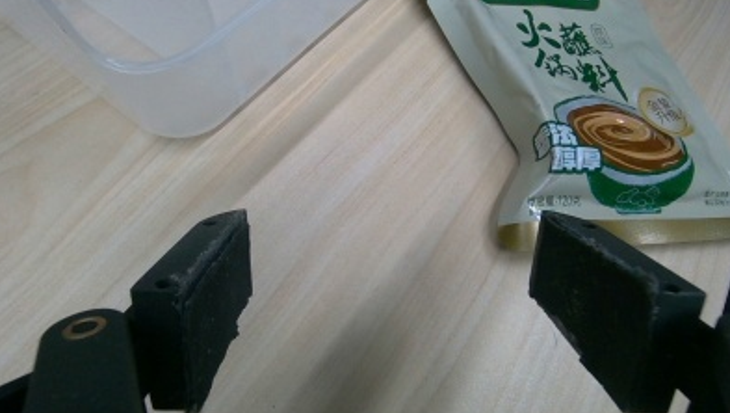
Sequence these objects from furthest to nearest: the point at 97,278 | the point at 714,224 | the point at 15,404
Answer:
the point at 714,224 > the point at 97,278 > the point at 15,404

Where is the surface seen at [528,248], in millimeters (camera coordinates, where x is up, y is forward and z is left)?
(-16, 152, -61)

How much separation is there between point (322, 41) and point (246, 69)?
5.9 cm

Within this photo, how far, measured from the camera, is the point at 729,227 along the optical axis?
6.64 inches

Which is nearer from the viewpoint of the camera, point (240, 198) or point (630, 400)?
point (630, 400)

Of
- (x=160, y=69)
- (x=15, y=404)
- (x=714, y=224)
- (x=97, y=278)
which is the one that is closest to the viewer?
(x=15, y=404)

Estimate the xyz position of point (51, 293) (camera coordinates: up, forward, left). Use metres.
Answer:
(-0.030, 0.137, 0.110)

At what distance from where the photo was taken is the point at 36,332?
13.2cm

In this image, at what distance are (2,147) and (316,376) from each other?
0.15m

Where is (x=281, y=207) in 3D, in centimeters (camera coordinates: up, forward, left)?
(0.0, 15.9, 3.3)

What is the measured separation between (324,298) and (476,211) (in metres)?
0.07

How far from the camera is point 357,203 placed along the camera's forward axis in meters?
0.16

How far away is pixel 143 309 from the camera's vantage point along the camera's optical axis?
0.213 feet

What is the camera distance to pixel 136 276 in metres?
0.14

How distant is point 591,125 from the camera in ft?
0.56

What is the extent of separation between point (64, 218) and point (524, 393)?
7.06 inches

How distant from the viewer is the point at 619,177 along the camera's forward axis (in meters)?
0.16

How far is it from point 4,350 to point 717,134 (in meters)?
0.30

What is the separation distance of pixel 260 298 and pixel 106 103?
110 millimetres

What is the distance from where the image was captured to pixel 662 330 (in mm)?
65

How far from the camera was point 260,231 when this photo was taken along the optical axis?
0.507ft

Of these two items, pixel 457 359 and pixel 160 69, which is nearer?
pixel 160 69

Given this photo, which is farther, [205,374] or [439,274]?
[439,274]
